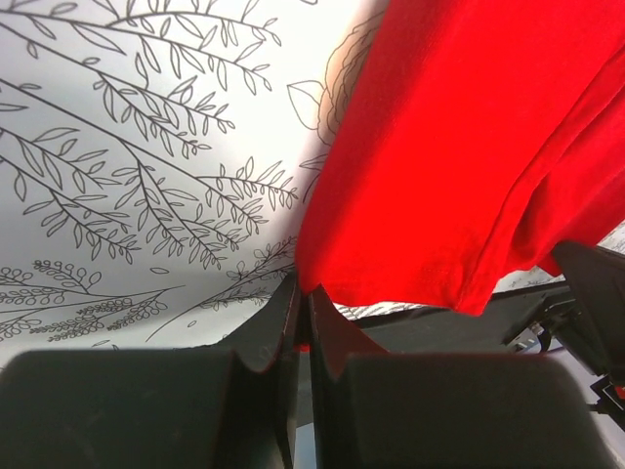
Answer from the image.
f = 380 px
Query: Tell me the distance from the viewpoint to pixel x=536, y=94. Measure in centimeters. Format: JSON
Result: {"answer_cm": 13.2}
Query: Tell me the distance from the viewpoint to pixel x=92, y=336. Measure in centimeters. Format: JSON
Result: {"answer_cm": 12.3}
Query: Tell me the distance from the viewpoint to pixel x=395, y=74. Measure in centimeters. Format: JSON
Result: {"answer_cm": 9.4}
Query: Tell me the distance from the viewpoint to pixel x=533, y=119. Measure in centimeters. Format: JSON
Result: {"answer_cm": 14.0}
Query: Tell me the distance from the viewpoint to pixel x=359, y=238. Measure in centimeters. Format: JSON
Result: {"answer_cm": 14.2}
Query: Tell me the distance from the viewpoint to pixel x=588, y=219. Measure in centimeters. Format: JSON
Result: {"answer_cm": 22.6}
